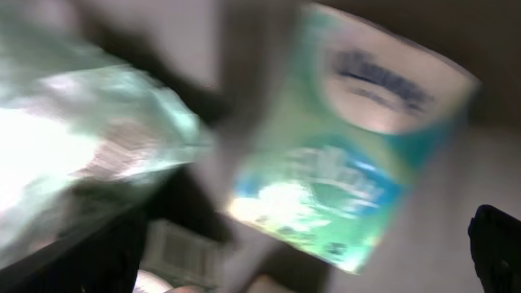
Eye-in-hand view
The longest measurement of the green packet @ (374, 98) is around 73 millimetres.
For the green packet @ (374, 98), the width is 48 millimetres.
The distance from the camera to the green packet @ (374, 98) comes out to 97 millimetres.
